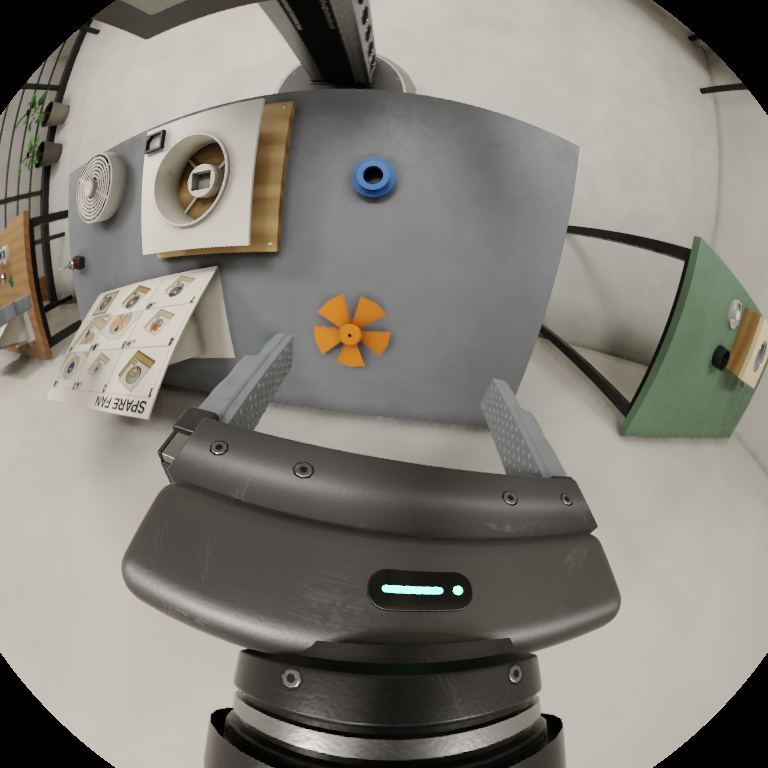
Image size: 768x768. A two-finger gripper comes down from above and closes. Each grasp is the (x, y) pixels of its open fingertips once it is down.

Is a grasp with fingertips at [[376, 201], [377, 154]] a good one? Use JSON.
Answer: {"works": true}

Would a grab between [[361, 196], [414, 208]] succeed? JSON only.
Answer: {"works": false, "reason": "slips"}

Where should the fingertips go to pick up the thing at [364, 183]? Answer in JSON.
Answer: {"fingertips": [[347, 187], [401, 169]]}

